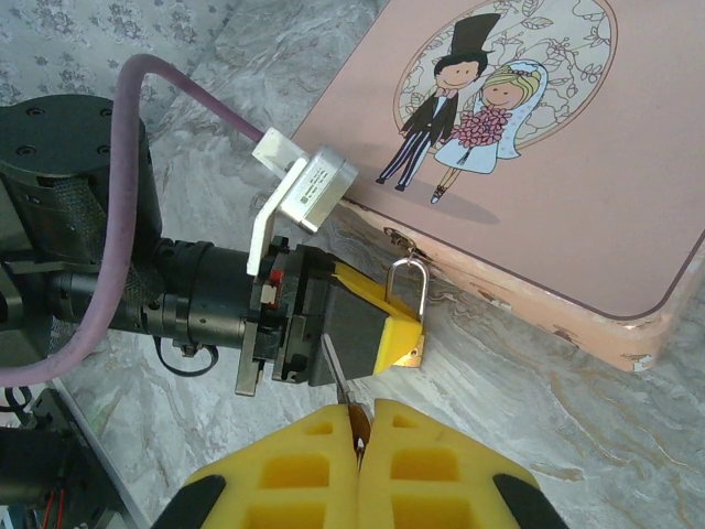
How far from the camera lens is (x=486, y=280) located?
207 millimetres

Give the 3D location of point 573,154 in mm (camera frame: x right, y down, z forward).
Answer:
(97, -49, 190)

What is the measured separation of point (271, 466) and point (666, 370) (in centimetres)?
22.0

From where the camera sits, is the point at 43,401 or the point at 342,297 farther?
the point at 43,401

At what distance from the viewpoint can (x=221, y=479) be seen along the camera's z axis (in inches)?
2.48

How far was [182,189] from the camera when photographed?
51.9cm

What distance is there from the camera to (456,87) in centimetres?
24.1

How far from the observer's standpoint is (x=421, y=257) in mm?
244

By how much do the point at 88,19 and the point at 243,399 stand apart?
569 millimetres

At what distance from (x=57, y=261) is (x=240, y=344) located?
93 mm

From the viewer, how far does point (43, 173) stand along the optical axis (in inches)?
6.12

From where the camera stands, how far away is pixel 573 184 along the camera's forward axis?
0.184 meters

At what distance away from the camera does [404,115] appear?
0.832 ft

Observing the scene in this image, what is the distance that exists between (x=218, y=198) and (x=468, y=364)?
1.083ft

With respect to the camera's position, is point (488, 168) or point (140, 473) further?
point (140, 473)

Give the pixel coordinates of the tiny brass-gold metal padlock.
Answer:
(410, 281)

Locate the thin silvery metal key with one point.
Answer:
(333, 359)

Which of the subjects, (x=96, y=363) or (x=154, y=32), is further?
(x=154, y=32)

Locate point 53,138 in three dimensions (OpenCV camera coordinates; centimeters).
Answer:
(-11.9, -5.0, 16.8)
